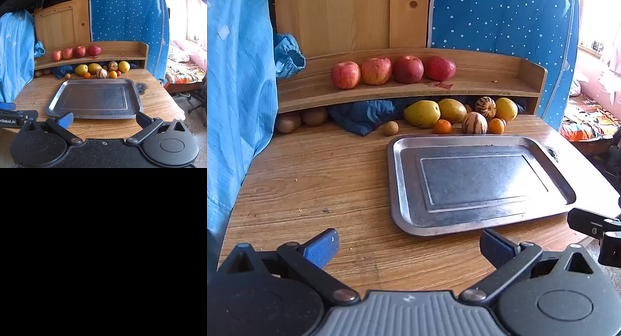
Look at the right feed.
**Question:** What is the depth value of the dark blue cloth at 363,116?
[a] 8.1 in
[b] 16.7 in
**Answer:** [b]

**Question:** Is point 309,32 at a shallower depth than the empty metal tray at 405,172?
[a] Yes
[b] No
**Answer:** [b]

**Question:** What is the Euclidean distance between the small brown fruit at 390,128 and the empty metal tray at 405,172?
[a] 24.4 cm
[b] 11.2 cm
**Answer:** [b]

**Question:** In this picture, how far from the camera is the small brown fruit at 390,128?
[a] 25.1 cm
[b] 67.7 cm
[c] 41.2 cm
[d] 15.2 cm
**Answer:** [c]

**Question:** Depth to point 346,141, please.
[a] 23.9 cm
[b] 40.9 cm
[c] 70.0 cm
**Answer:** [b]

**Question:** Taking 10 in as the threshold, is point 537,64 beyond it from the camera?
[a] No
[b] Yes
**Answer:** [b]

